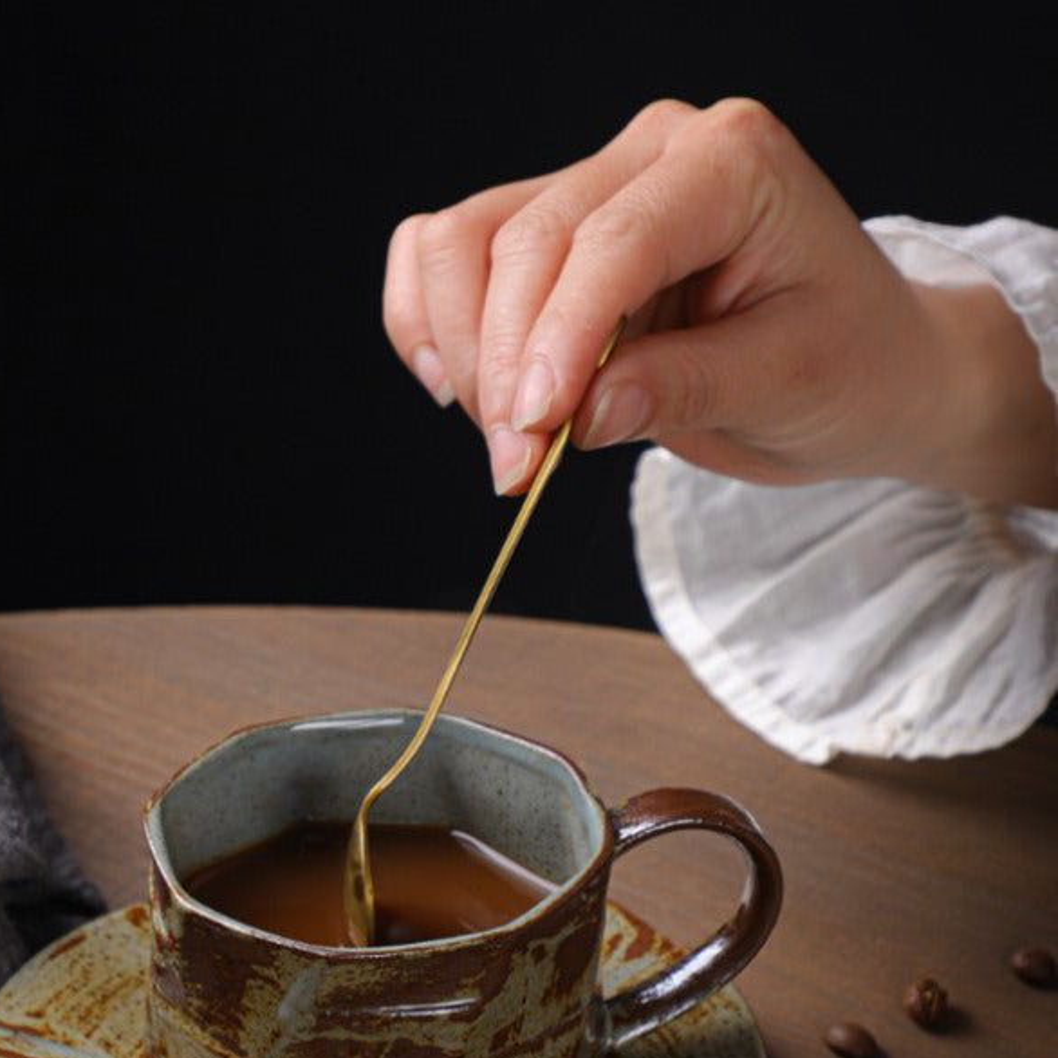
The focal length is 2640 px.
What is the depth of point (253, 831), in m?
0.532
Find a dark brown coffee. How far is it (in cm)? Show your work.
Position in the image: (398, 869)
Opposite edges: (188, 883), (553, 887)
Apparent size = sqrt((553 - 188)^2 + (887 - 883)^2) = 365 px
Physical size: about 7.2 cm
Distance = focal length * physical size / apparent size = 2640 * 7.2 / 365 = 52.1 cm
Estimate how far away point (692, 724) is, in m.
0.693
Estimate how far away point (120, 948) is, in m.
0.562
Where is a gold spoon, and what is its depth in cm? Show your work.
Position in the image: (421, 730)
Opposite edges: (351, 941), (621, 318)
Apparent size = sqrt((621 - 351)^2 + (941 - 318)^2) = 679 px
Physical size: about 13.3 cm
Distance = focal length * physical size / apparent size = 2640 * 13.3 / 679 = 51.7 cm
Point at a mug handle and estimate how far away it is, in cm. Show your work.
Position in the image: (726, 937)
Opposite edges: (674, 1017), (714, 795)
Apparent size = sqrt((714 - 674)^2 + (1017 - 795)^2) = 226 px
Physical size: about 4.4 cm
Distance = focal length * physical size / apparent size = 2640 * 4.4 / 226 = 51.4 cm
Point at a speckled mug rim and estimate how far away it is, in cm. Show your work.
Position in the image: (410, 948)
Opposite edges: (147, 836), (612, 833)
Apparent size = sqrt((612 - 147)^2 + (836 - 833)^2) = 465 px
Physical size: about 8.6 cm
Distance = focal length * physical size / apparent size = 2640 * 8.6 / 465 = 48.8 cm
